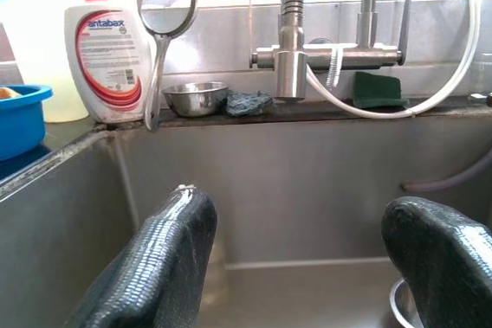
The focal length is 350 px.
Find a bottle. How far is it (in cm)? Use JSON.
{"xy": [108, 46], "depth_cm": 39.6}
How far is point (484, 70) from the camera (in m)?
0.45
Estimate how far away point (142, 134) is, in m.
0.43
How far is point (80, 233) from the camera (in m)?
0.35
